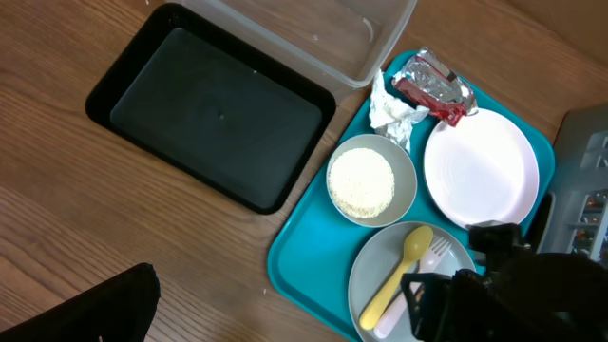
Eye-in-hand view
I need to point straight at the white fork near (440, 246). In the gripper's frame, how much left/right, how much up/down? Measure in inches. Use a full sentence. The in-plane displacement from the gripper axis to the white fork near (440, 246) amounts to 7.5 inches right and 8.4 inches down.
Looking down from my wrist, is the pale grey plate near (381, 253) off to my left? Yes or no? no
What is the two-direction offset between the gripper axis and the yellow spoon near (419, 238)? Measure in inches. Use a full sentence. To line the gripper up with the yellow spoon near (419, 238) in its own frame, it should move 6.1 inches right and 7.7 inches down.
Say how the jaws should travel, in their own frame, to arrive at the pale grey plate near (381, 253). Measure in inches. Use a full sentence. The fingertips will meet the pale grey plate near (381, 253) after a gripper-frame move of 4.1 inches right, 8.4 inches down and 10.3 inches forward.
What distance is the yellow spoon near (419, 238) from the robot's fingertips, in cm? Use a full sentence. The distance separating the yellow spoon near (419, 238) from the fingertips is 36.5 centimetres.
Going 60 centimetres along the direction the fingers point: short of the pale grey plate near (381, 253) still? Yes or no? no
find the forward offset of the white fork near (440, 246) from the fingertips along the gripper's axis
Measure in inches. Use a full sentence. The approach depth from the fingertips to the white fork near (440, 246) is about 10.7 inches.
